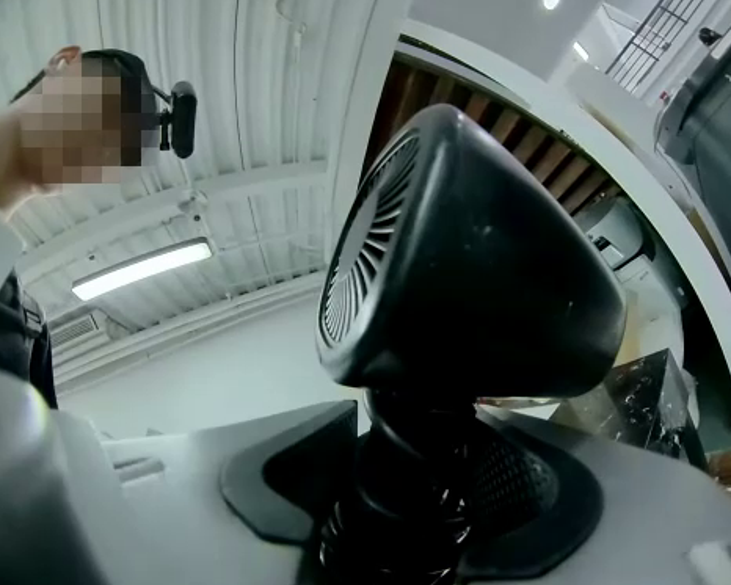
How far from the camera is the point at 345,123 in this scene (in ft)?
4.667

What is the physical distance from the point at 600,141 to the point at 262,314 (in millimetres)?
3221

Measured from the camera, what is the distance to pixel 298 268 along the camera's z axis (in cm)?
301.6

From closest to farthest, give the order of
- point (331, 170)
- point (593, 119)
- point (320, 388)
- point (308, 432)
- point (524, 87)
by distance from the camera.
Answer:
point (308, 432) < point (593, 119) < point (524, 87) < point (331, 170) < point (320, 388)

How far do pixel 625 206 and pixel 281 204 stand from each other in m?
2.655

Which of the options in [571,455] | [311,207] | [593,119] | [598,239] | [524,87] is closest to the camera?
[571,455]

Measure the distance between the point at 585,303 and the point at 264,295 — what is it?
9.404 ft

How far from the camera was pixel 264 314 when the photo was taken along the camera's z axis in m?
2.892

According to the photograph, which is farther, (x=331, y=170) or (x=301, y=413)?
(x=331, y=170)

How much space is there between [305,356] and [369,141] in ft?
7.515

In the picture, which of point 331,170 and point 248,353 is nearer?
point 331,170

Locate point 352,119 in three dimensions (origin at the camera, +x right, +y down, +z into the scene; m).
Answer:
(-0.131, -1.159, 1.416)

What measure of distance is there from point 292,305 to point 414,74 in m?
2.692

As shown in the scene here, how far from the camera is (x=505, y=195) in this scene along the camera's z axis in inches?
2.16

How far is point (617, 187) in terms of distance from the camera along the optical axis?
133.4 centimetres

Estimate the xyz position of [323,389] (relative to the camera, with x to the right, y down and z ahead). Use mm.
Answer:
(-482, 1069, 2549)

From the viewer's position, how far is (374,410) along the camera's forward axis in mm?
82

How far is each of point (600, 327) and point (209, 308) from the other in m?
2.956

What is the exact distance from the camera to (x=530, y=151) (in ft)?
4.781

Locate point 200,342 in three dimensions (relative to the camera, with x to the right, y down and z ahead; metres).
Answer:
(-1.961, 0.572, 2.578)

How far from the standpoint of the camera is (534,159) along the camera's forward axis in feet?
5.044

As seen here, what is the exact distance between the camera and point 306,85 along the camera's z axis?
51.01 inches
